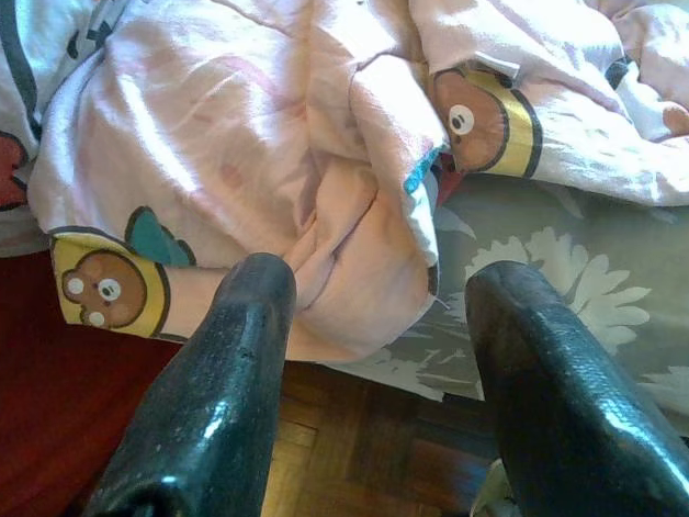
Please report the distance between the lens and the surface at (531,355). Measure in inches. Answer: ~2.7 inches
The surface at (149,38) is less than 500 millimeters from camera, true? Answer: yep
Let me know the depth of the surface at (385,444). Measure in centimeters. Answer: ~58.7 centimeters
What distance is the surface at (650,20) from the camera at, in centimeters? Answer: ~25.7 centimeters
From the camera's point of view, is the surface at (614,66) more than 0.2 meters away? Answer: yep
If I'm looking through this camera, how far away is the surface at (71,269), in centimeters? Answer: ~26.4 centimeters
